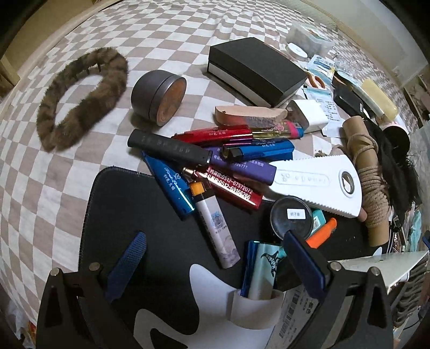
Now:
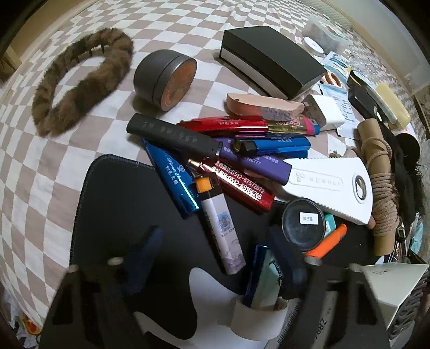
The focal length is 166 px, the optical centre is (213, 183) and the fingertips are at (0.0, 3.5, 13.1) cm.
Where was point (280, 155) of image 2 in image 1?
[265, 159]
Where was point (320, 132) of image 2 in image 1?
[304, 134]
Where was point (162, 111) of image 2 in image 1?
[157, 126]
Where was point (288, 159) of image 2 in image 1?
[274, 161]
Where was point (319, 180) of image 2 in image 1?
[305, 178]
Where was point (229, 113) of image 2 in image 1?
[218, 124]
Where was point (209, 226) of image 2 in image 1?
[204, 225]
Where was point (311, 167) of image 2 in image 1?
[296, 168]
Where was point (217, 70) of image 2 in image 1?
[205, 85]
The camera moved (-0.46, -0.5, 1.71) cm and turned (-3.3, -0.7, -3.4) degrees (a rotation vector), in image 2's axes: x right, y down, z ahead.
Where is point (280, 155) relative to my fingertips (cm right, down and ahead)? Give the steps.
In image 1: (265, 159)
Lens distortion: too large to triangulate
Estimated depth: about 14.1 cm
Right of the camera: about 6.1 cm
Down from the camera: about -2.6 cm
Offset = (right, down, depth) - fingertips = (6.1, -2.6, 14.1) - (0.0, 3.5, 13.1) = (6.1, -6.1, 1.0) cm
Is that point where the fingertips would close? no
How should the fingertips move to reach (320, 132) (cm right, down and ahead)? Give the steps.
In image 1: (304, 134)
Lens distortion: too large to triangulate
Estimated depth: about 16.8 cm
Right of the camera: about 13.4 cm
Down from the camera: about -6.4 cm
Offset = (right, down, depth) - fingertips = (13.4, -6.4, 16.8) - (0.0, 3.5, 13.1) = (13.4, -9.9, 3.7) cm
Is that point where the fingertips would close? no
